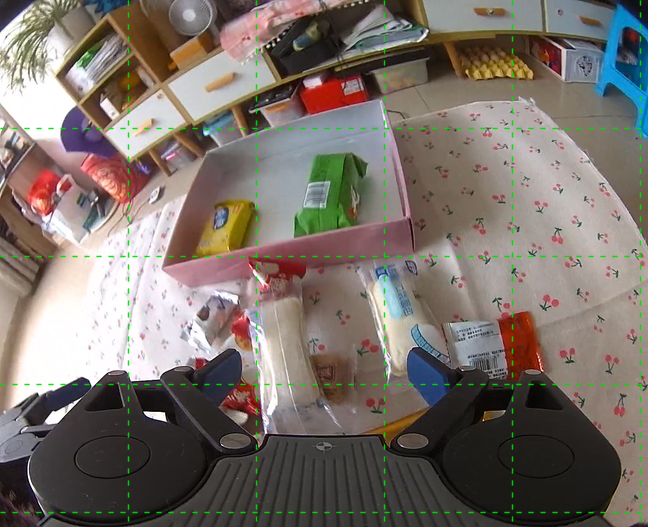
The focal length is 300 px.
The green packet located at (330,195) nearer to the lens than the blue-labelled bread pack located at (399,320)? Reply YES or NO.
NO
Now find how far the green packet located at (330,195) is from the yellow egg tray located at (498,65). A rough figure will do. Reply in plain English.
approx 113 cm
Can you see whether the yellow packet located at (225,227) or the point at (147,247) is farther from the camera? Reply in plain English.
The farther one is the point at (147,247).
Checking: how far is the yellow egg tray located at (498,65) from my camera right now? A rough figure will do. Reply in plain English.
I'd say 79 cm.
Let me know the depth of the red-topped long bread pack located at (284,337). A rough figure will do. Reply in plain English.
21 cm from the camera.
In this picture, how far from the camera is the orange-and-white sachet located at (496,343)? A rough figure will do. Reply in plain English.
Roughly 18 cm.
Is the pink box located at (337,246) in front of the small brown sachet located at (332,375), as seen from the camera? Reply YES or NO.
NO
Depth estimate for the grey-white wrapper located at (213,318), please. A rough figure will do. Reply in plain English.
About 27 cm.
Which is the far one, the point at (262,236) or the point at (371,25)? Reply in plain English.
My answer is the point at (371,25).
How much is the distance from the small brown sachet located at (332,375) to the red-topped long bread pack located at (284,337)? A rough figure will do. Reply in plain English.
Roughly 4 cm.
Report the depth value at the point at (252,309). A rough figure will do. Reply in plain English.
About 23 cm from the camera.
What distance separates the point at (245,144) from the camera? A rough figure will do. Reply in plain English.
It's 37 cm away.
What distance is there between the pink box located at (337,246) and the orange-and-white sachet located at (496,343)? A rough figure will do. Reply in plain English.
Somewhere around 14 cm.
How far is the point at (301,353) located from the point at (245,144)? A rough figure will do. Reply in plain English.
My estimate is 30 cm.
